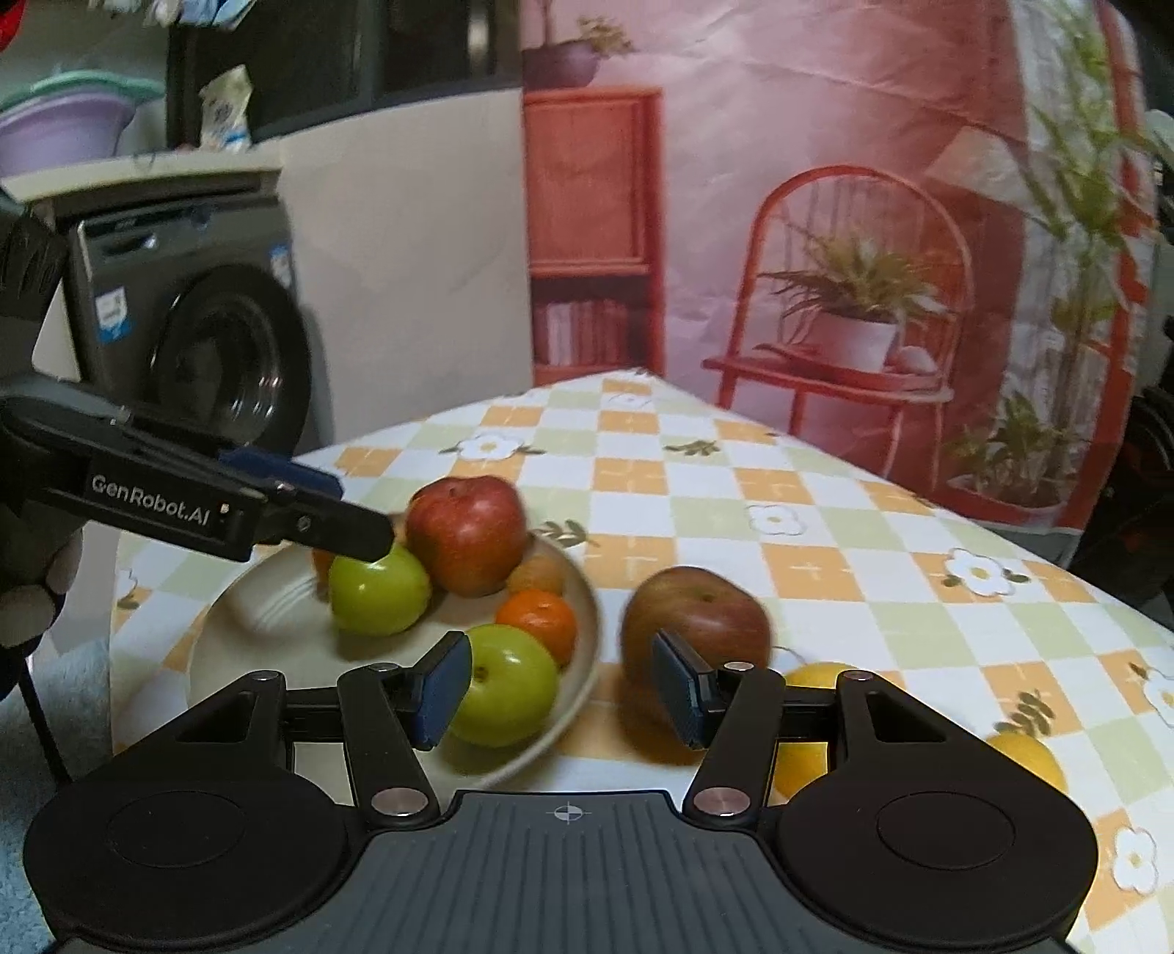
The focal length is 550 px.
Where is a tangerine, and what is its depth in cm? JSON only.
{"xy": [544, 614], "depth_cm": 22.7}
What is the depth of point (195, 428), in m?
0.184
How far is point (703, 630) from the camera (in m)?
0.186
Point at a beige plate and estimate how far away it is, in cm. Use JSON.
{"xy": [271, 621], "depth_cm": 25.5}
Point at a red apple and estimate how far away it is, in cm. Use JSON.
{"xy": [695, 604], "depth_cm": 19.5}
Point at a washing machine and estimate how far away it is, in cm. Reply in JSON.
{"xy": [185, 319], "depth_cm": 76.9}
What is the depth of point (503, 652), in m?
0.190
